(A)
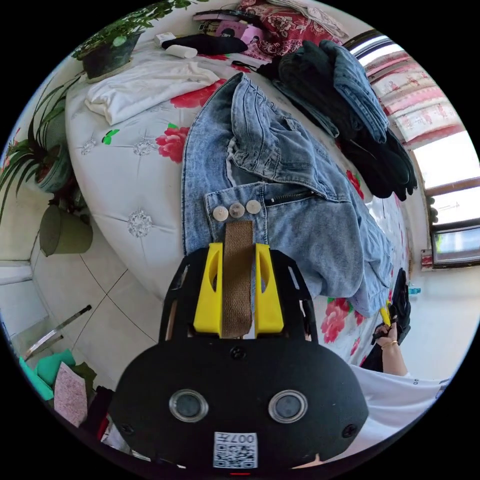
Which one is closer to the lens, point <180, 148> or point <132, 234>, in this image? Point <132, 234>.
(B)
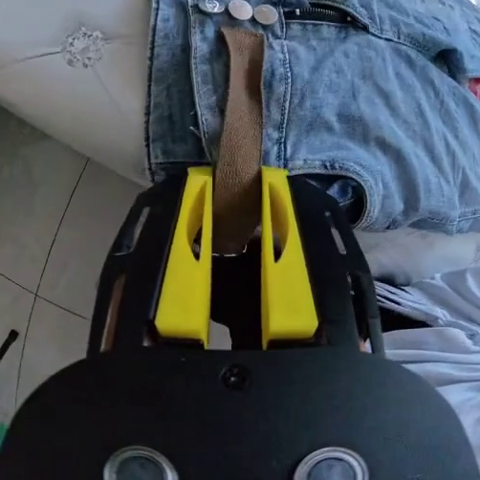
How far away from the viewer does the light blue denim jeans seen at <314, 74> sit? 8.7in.
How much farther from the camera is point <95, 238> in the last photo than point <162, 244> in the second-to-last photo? 37.1in.
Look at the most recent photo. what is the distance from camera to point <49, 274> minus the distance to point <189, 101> 36.1in.
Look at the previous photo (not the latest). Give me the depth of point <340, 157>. 19.1in.
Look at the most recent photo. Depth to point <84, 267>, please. 45.9in.
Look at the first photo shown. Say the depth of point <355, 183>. 19.9in.
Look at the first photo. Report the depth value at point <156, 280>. 8.2in.
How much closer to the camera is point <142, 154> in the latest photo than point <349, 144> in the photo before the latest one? 9.6in.
